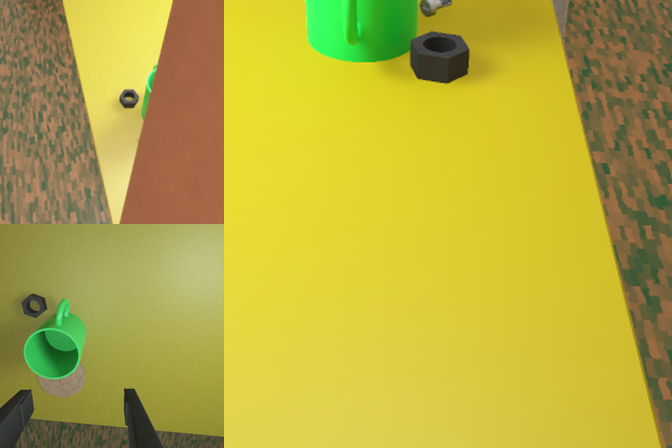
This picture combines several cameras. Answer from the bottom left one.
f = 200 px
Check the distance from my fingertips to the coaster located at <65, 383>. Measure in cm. 32.9 centimeters
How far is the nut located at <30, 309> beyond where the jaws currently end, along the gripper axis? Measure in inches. 10.6 inches
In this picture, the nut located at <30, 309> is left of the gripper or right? left
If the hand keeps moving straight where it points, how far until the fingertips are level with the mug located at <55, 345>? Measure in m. 0.277 meters
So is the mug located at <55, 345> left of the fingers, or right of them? left
